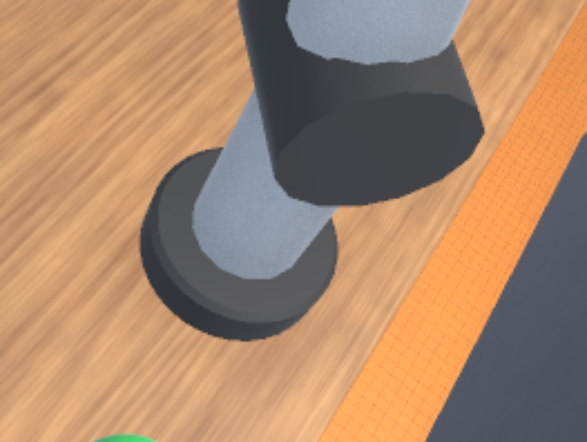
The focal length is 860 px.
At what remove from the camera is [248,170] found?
40.8 centimetres

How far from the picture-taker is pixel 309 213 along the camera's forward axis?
420 millimetres

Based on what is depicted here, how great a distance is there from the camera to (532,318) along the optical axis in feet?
4.732

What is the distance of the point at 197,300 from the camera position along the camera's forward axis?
46.4 cm
